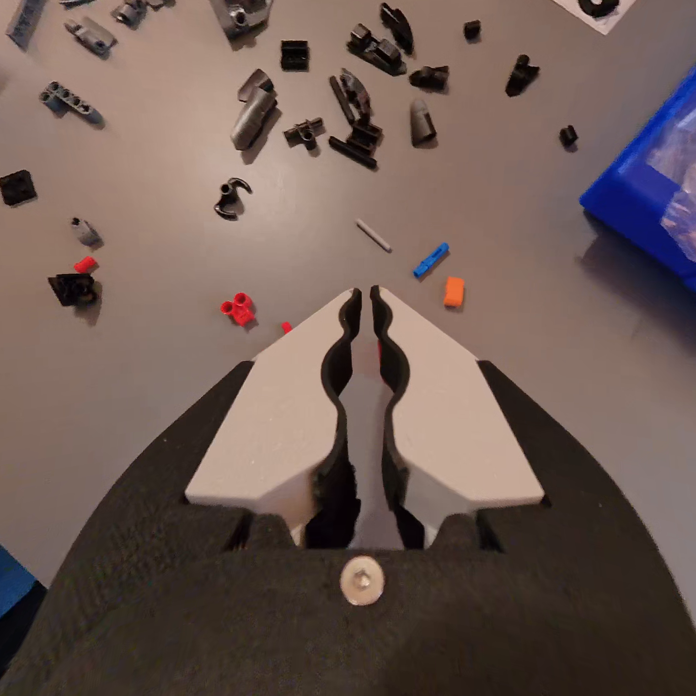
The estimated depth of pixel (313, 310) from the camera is 201 mm.
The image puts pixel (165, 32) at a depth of 220 mm.
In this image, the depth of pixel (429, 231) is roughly 201 mm.
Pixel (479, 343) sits 194 mm from the camera.
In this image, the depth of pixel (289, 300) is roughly 202 mm.
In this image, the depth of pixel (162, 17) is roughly 221 mm.
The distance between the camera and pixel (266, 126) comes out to 211 mm.
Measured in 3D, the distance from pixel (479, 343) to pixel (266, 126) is 175 mm.
